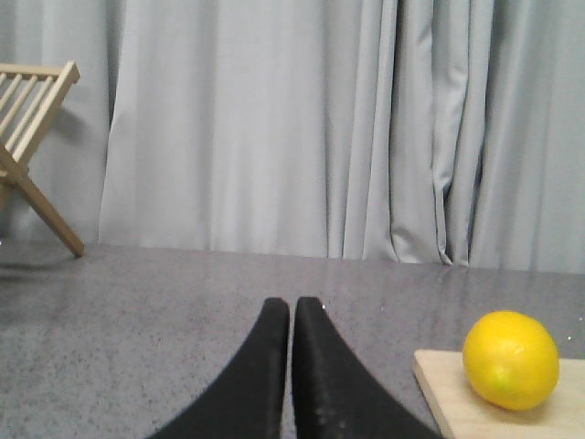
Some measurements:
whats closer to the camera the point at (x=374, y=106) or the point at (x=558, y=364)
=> the point at (x=558, y=364)
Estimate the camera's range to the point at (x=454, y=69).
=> 68 centimeters
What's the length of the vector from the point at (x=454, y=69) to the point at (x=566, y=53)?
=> 20 centimeters
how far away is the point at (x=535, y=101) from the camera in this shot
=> 71 centimeters
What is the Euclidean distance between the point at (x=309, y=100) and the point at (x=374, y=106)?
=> 10 centimeters
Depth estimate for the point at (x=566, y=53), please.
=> 72 centimeters
